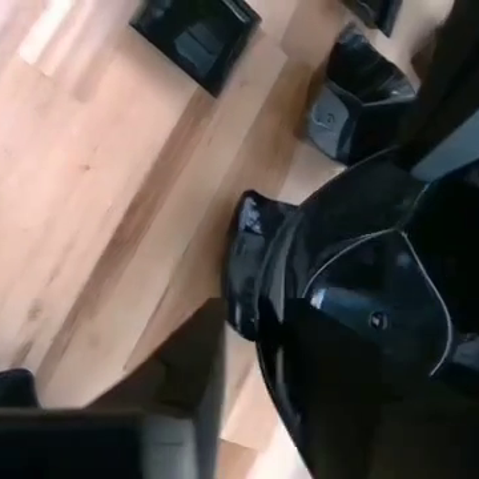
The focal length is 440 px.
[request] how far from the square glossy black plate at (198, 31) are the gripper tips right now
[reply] Around 20.2 cm.
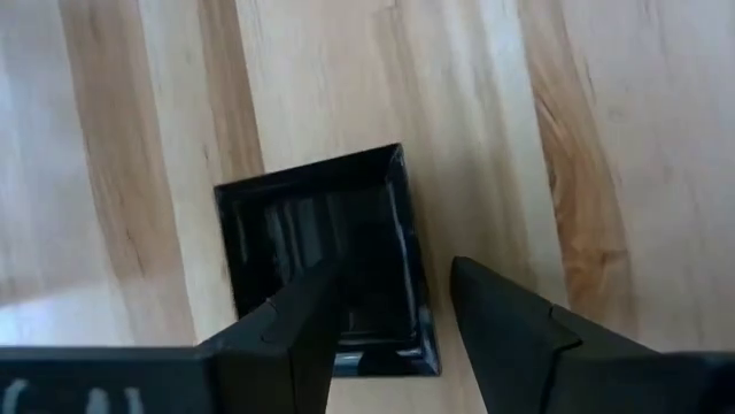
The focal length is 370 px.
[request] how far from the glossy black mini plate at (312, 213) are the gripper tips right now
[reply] Around 3.4 cm.
